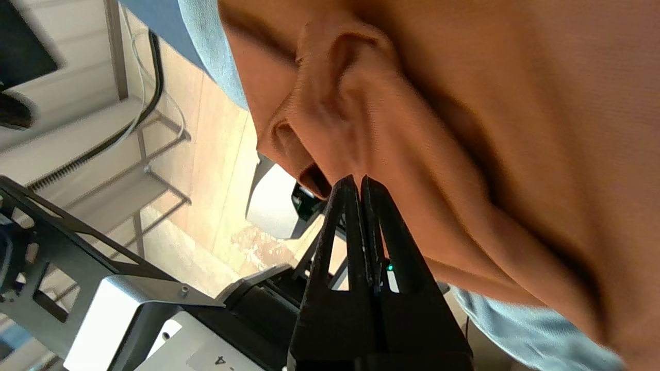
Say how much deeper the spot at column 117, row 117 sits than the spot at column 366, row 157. The range offset of the spot at column 117, row 117 beyond the spot at column 366, row 157 is 126.6 cm.
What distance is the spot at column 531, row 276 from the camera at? Seen from the camera, the spot at column 531, row 276 lies at a depth of 15.8 cm.
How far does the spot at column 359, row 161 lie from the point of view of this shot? Seen from the camera, the spot at column 359, row 161 lies at a depth of 17.9 cm.
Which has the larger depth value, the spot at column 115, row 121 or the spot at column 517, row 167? Between the spot at column 115, row 121 and the spot at column 517, row 167, the one lying at greater depth is the spot at column 115, row 121.
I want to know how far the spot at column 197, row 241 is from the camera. The depth of the spot at column 197, row 241 is 208.9 cm.
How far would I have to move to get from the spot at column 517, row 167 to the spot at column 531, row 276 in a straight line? Straight-line distance, the spot at column 517, row 167 to the spot at column 531, row 276: 5.7 cm.
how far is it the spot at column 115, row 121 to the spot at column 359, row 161 The distance from the spot at column 115, row 121 to the spot at column 359, row 161 is 160.9 cm.
